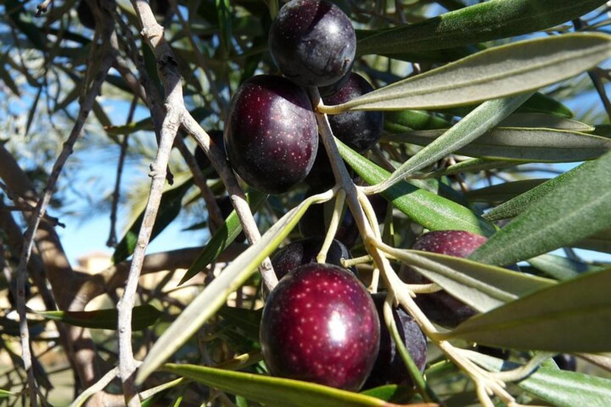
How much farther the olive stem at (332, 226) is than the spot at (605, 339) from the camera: 3.5 cm.
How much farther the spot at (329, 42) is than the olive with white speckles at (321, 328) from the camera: 2.9 cm.
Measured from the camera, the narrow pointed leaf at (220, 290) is 15.9 cm away.
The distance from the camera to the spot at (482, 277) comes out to 17.5 cm.
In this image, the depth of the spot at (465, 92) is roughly 18.1 cm.
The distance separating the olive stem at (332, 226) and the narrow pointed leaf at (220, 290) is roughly 4.0 cm.
